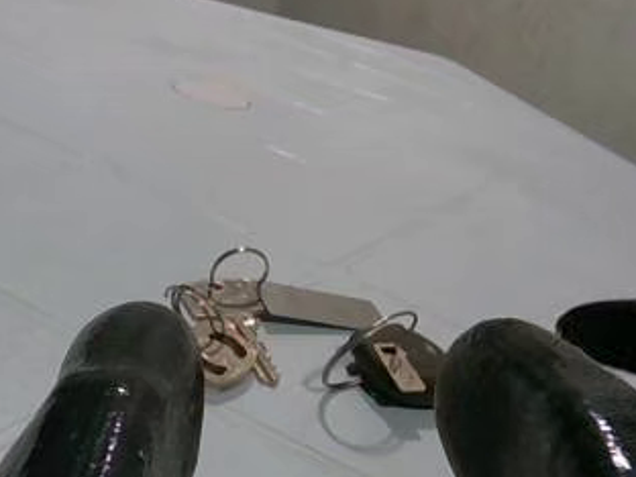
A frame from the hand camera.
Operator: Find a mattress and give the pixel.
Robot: I can't find the mattress in this picture.
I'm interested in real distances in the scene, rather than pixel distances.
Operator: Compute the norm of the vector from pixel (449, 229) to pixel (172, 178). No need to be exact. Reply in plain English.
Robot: Somewhere around 139 millimetres.
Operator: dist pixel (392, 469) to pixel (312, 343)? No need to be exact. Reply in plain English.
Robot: I'd say 57 millimetres.
